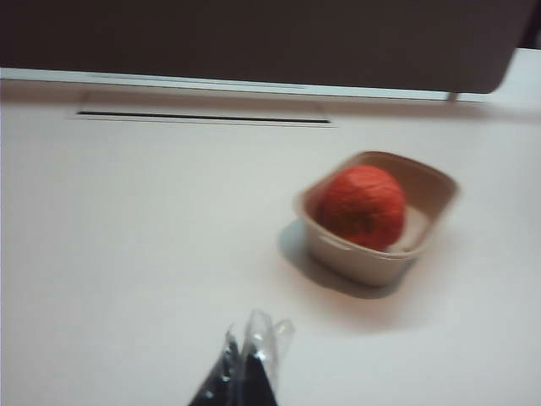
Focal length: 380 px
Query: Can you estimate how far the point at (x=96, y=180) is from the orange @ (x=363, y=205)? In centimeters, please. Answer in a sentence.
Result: The orange @ (x=363, y=205) and the point at (x=96, y=180) sit about 27.8 cm from each other.
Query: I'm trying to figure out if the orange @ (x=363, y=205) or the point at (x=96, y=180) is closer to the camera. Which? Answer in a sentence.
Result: Of the orange @ (x=363, y=205) and the point at (x=96, y=180), the one in front from the camera's view is the orange @ (x=363, y=205).
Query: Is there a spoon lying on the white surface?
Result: No, there is no spoon on the white surface.
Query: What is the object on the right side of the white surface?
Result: It is a beige, open-topped container with a round reddish-orange item inside.
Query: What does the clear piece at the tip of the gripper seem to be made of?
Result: Clear plastic or film
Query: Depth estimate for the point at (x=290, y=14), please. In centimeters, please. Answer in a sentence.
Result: The distance between the lens and the point at (x=290, y=14) is 63.9 cm.
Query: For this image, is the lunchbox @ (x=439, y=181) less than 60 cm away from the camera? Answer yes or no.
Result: Yes
